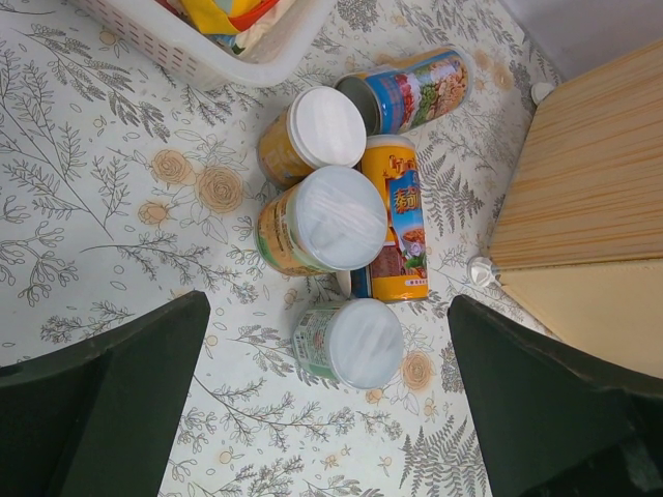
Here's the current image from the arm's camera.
Horizontally, is the gripper to the left or right of the short can at (346, 342) in the frame? Answer: left
What lateral direction should the gripper take to retreat from the orange-yellow can at (397, 276)? Answer: left
Would a 7 centimetres advance of the gripper push its fingertips past the spot where they're even with the orange-yellow can at (397, 276)? Answer: no
